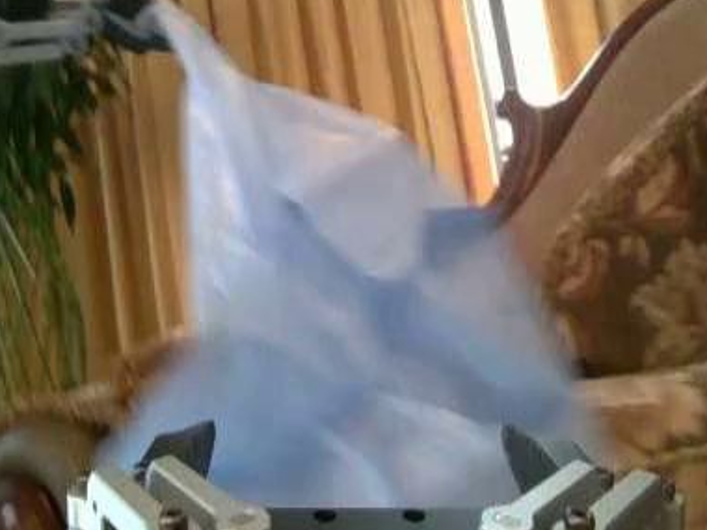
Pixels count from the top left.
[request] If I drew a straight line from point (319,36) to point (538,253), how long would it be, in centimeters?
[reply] 120.3 cm
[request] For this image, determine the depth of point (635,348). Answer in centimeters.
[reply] 121.2 cm
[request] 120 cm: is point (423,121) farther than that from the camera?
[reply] yep
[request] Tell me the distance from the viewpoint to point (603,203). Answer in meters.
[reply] 1.341 m
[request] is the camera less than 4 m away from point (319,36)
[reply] yep
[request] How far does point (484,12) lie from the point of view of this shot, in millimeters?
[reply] 2263 mm
